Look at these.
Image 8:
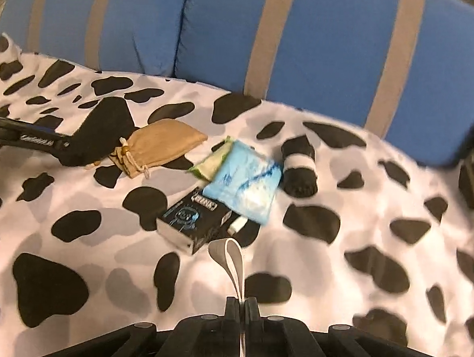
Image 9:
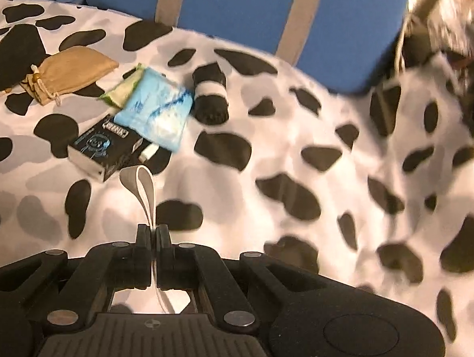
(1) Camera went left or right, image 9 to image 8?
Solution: left
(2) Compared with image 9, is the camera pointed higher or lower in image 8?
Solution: higher
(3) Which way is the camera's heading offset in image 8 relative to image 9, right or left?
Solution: left
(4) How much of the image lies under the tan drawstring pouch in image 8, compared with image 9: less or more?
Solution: less
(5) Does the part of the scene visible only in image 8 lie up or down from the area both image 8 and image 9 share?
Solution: up
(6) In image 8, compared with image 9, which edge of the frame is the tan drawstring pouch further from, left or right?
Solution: left
